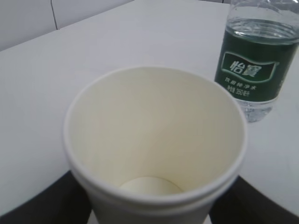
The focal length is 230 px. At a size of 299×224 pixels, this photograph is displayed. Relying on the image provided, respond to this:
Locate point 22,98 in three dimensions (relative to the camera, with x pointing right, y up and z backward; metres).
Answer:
(-0.136, 0.006, -0.248)

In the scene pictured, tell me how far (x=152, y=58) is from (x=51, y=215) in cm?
29.2

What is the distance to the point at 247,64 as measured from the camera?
190 millimetres

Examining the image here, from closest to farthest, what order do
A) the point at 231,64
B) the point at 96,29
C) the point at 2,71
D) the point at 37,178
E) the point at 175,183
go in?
the point at 175,183
the point at 37,178
the point at 231,64
the point at 2,71
the point at 96,29

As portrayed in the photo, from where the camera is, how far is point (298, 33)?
177 mm

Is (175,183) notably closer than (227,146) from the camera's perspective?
No

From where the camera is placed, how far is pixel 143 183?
0.15 meters

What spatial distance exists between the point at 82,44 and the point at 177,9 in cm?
31.5

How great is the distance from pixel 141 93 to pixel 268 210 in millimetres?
70

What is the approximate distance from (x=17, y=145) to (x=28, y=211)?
144mm

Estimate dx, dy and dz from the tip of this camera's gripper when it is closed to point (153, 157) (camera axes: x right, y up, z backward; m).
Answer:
(0.000, -0.001, -0.021)

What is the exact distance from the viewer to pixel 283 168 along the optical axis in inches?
7.12

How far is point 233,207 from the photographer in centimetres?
8.5

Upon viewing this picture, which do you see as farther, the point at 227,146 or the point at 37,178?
the point at 37,178

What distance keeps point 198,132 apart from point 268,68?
111 mm

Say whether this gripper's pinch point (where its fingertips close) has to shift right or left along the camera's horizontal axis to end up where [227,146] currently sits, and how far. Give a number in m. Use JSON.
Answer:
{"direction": "right", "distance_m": 0.029}

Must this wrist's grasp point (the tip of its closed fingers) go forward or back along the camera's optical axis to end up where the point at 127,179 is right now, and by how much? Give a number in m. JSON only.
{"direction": "forward", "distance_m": 0.027}

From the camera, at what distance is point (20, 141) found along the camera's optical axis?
19.8 centimetres

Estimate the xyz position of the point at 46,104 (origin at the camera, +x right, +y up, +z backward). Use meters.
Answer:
(-0.107, -0.001, -0.240)

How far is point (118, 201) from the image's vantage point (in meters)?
0.06

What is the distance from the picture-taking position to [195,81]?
10.4 centimetres

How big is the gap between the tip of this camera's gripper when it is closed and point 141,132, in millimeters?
19

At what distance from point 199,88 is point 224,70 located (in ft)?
0.38

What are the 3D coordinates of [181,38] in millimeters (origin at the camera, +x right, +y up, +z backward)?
(56, 117, -411)

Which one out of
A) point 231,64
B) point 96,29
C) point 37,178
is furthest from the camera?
point 96,29

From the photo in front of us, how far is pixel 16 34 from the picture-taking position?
1.223 ft

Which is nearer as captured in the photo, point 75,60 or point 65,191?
point 65,191
